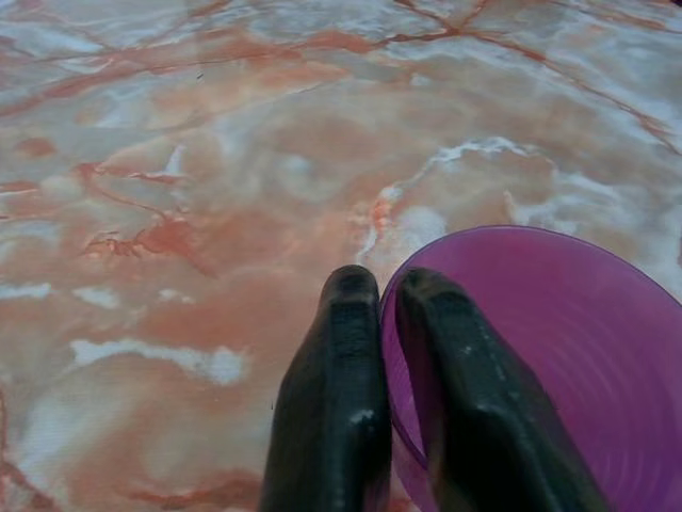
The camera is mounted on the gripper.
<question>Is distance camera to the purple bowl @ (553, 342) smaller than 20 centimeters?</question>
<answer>yes</answer>
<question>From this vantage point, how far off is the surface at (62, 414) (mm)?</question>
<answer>The camera is 162 millimeters from the surface at (62, 414).</answer>
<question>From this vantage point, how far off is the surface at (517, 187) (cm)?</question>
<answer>I'd say 26 centimeters.</answer>
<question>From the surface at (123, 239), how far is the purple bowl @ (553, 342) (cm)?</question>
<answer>Around 20 centimeters.</answer>
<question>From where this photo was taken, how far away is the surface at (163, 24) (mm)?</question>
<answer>404 millimeters from the camera.</answer>
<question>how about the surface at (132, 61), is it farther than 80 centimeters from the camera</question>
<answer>no</answer>
